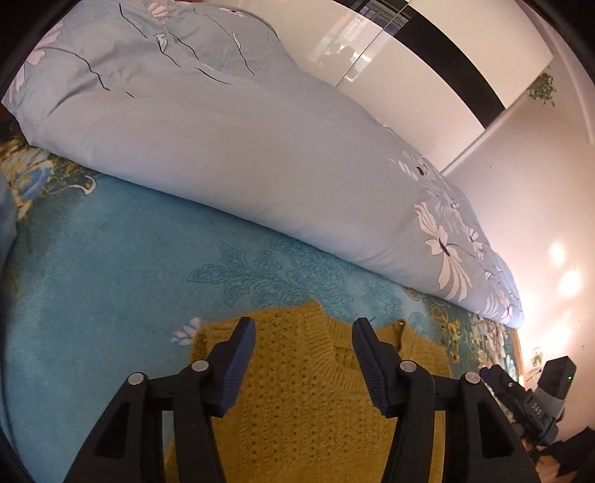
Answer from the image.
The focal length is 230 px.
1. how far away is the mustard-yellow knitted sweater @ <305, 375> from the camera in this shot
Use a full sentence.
The camera's distance to the mustard-yellow knitted sweater @ <305, 375> comes out to 197 mm.
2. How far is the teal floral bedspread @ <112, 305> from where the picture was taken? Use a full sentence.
From the viewpoint of this photo, the teal floral bedspread @ <112, 305> is 151 mm away.
